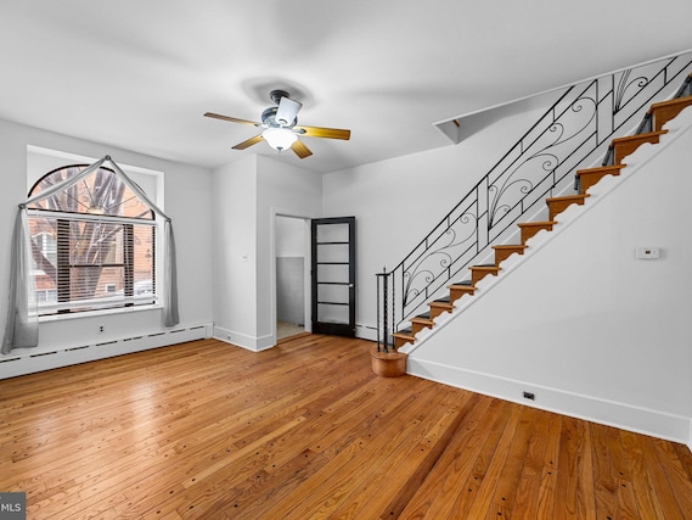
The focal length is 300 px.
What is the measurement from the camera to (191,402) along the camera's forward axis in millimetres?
2897

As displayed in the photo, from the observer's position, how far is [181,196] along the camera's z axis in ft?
16.1

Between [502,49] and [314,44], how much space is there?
143 cm

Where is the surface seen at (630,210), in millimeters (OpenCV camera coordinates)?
(2312, -407, 2601)

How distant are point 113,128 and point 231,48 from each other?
2361 millimetres

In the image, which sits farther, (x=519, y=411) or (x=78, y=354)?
(x=78, y=354)

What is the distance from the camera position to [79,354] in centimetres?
386

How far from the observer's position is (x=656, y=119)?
102 inches

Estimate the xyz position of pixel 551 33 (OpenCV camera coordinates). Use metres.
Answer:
(1.44, -1.60, 2.22)

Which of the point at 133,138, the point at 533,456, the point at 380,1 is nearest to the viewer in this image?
the point at 380,1

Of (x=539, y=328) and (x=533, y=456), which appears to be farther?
(x=539, y=328)

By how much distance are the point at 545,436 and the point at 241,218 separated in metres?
4.47

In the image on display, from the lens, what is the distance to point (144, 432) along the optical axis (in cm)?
238

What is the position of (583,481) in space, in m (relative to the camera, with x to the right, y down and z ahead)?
(1.47, 1.39, 1.97)

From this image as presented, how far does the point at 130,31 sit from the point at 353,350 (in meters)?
4.24

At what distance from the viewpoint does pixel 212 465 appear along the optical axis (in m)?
2.01

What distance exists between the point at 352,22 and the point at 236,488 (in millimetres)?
3079

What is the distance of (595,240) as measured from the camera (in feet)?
8.98

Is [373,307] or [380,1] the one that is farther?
[373,307]

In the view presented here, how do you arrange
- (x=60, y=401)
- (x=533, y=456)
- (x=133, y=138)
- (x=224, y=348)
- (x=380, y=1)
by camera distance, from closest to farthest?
(x=380, y=1) < (x=533, y=456) < (x=60, y=401) < (x=133, y=138) < (x=224, y=348)

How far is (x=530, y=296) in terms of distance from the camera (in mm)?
2993

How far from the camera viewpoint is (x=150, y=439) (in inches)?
90.4

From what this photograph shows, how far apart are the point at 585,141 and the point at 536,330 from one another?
7.78 feet
